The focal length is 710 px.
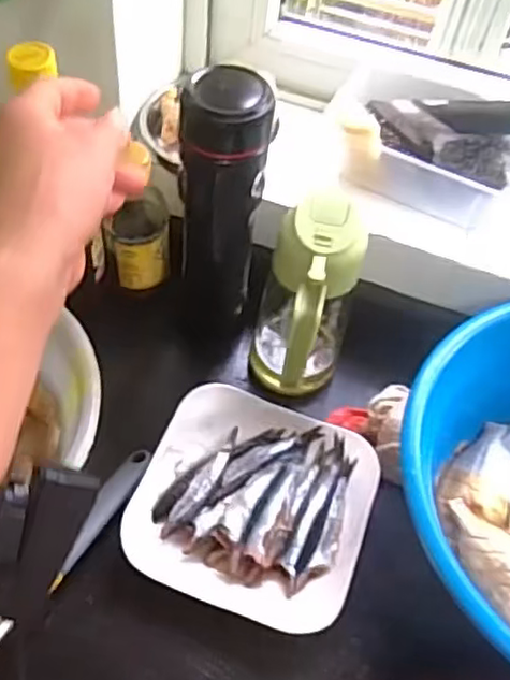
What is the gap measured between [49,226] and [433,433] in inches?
12.77

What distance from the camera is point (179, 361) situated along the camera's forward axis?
0.70 m

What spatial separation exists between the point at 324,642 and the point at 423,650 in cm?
6.7

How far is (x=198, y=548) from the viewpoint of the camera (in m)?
0.52

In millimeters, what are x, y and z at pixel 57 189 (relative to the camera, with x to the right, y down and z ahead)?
(-86, -65, 305)

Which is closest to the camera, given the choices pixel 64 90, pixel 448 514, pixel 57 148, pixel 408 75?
pixel 57 148

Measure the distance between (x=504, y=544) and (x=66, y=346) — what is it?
360 mm

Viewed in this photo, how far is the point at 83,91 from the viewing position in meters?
0.39

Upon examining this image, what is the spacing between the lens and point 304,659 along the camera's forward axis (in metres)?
0.50

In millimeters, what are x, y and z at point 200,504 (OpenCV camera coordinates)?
(-41, 122, 525)

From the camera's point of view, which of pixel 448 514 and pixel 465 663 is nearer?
pixel 465 663

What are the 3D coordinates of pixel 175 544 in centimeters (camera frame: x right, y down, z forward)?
(-5.9, 15.0, 51.7)

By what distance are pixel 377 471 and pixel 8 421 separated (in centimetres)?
32.6

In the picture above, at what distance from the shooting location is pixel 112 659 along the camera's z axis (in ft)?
1.60

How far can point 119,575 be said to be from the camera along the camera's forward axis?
51.6cm

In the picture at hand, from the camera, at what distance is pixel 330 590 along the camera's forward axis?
1.667ft

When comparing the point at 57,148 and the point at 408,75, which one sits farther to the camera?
the point at 408,75

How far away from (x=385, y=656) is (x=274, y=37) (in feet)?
1.70

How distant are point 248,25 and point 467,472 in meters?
0.43

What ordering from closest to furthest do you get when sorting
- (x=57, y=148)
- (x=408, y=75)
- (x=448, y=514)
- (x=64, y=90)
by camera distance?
(x=57, y=148)
(x=64, y=90)
(x=448, y=514)
(x=408, y=75)

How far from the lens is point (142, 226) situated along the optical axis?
0.61 m

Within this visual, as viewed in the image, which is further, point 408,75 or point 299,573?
point 408,75

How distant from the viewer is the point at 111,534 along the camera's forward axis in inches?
20.61
